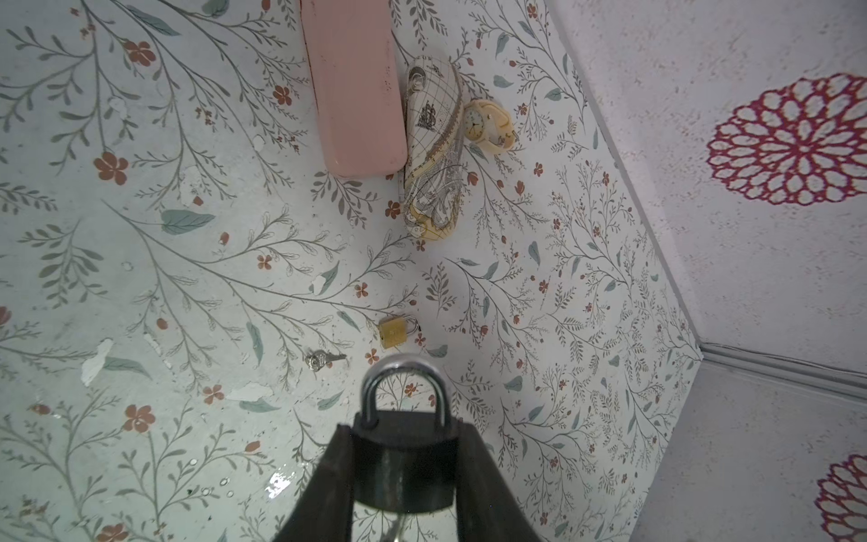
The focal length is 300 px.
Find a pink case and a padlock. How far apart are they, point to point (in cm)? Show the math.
Pink case: at (347, 27), depth ≈ 23.8 cm
Padlock: at (404, 445), depth ≈ 8.0 cm
Offset across the image ≈ 22.5 cm
Depth offset = 23.8 - 8.0 = 15.8 cm
Straight-line distance = √(offset across the image² + depth offset²) = √(22.5² + 15.8²) = 27.5 cm
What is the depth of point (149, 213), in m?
0.214
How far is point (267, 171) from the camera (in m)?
0.246
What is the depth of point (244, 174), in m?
0.239
